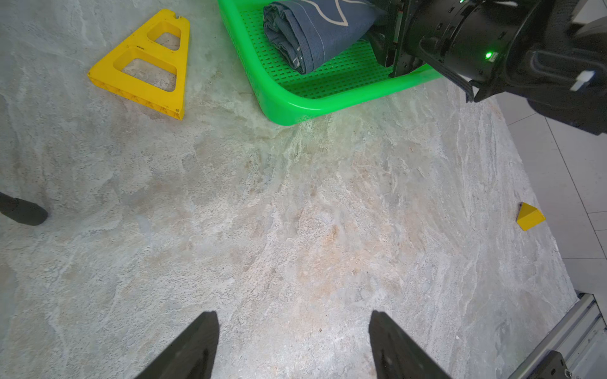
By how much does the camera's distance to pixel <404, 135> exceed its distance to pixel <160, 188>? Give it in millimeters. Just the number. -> 149
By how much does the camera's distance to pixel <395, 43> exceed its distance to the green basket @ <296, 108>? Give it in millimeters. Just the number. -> 37
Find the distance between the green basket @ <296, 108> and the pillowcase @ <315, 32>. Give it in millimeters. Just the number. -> 99
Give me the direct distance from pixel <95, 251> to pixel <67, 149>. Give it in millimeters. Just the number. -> 100
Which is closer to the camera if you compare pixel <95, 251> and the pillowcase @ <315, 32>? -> pixel <95, 251>
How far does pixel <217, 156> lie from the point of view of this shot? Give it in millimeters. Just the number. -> 262
